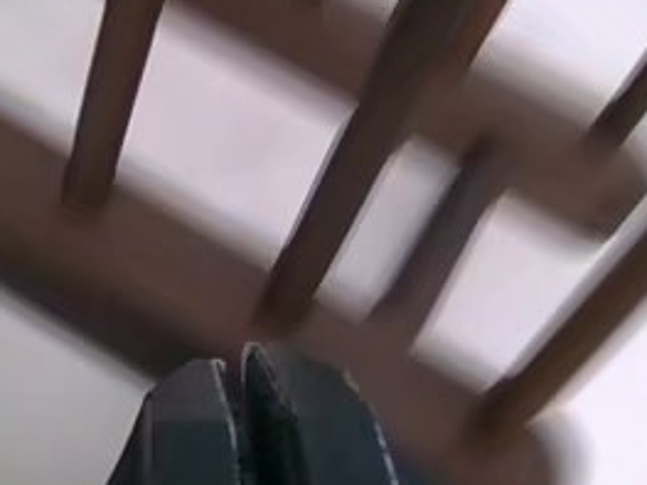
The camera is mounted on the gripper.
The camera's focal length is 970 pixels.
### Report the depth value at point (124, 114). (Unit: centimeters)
15.2

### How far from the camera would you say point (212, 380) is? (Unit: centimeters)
8.2

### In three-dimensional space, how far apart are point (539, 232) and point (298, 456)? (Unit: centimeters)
17.5

